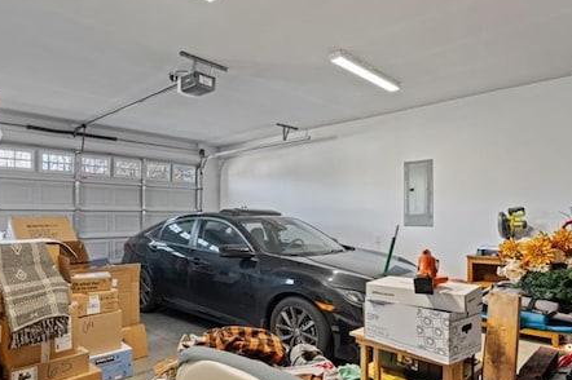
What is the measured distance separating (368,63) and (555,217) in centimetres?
275

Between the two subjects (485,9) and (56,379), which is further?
(485,9)

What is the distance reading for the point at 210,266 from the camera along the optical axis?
356 cm

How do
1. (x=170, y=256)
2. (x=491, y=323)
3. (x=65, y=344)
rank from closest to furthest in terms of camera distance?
(x=491, y=323) → (x=65, y=344) → (x=170, y=256)

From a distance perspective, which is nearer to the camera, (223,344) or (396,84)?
(223,344)

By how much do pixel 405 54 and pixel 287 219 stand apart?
1956 mm

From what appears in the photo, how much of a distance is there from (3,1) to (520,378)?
383 cm

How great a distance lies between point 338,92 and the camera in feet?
16.3

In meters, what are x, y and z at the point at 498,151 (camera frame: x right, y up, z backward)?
(2.58, 0.45, -4.97)

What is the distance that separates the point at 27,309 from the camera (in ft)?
6.07

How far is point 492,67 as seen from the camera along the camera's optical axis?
168 inches

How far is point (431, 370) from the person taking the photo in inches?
66.3

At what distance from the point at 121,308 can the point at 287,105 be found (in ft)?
11.9

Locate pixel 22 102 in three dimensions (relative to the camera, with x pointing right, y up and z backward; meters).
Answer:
(-3.73, 1.23, -5.10)

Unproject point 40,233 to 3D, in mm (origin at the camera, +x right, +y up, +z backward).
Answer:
(-1990, -351, -2860)

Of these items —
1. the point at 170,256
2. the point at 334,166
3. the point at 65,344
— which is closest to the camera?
the point at 65,344

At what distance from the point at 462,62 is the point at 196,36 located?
266cm

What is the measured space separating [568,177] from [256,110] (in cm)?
390

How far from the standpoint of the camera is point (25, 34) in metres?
3.11

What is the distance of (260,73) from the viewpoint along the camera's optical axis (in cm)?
422

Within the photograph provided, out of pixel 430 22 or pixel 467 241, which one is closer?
pixel 430 22

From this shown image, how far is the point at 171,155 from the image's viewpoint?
760 cm

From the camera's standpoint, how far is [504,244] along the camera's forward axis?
1.95 meters
